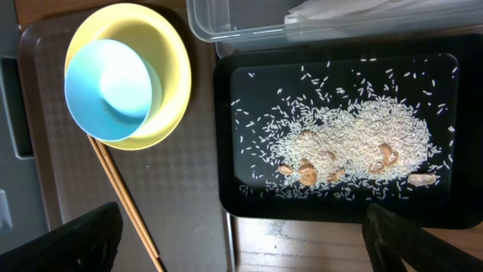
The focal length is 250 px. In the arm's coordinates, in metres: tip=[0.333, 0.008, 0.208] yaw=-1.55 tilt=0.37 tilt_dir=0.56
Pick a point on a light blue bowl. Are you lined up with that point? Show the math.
Light blue bowl: pixel (111, 104)
Where the gripper would land: (274, 144)
Gap right in the image ≈ -0.229 m
Gap up in the image ≈ 0.048 m
Image right, in the arm's axes = (cos(yaw), sin(yaw)) = (cos(-1.55), sin(-1.55)) = (0.021, -1.000)
Image up, in the arm's axes = (-sin(yaw), cos(yaw)) = (1.000, 0.021)
Move = gap right × image right + gap up × image up = -0.229 × (0.021, -1.000) + 0.048 × (1.000, 0.021) = (0.043, 0.230) m
Target = tip + move = (0.333, 0.008) + (0.043, 0.230) = (0.376, 0.238) m
Distance to move = √(0.043² + 0.230²) = 0.234 m
Lined up (within 0.02 m)? 0.234 ≥ 0.02, so no
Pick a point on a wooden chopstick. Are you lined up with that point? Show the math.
Wooden chopstick: pixel (99, 148)
Where the gripper would land: (274, 144)
Gap right in the image ≈ -0.249 m
Gap up in the image ≈ -0.015 m
Image right, in the arm's axes = (cos(yaw), sin(yaw)) = (cos(-1.55), sin(-1.55)) = (0.021, -1.000)
Image up, in the arm's axes = (-sin(yaw), cos(yaw)) = (1.000, 0.021)
Move = gap right × image right + gap up × image up = -0.249 × (0.021, -1.000) + (-0.015) × (1.000, 0.021) = (-0.020, 0.249) m
Target = tip + move = (0.333, 0.008) + (-0.020, 0.249) = (0.313, 0.257) m
Distance to move = √((-0.020)² + 0.249²) = 0.250 m
Lined up (within 0.02 m)? 0.250 ≥ 0.02, so no
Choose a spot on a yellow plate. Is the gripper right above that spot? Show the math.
Yellow plate: pixel (126, 23)
Where the gripper would land: (274, 144)
Gap right in the image ≈ -0.194 m
Gap up in the image ≈ 0.153 m
Image right, in the arm's axes = (cos(yaw), sin(yaw)) = (cos(-1.55), sin(-1.55)) = (0.021, -1.000)
Image up, in the arm's axes = (-sin(yaw), cos(yaw)) = (1.000, 0.021)
Move = gap right × image right + gap up × image up = -0.194 × (0.021, -1.000) + 0.153 × (1.000, 0.021) = (0.149, 0.197) m
Target = tip + move = (0.333, 0.008) + (0.149, 0.197) = (0.482, 0.205) m
Distance to move = √(0.149² + 0.197²) = 0.247 m
Lined up (within 0.02 m)? 0.247 ≥ 0.02, so no
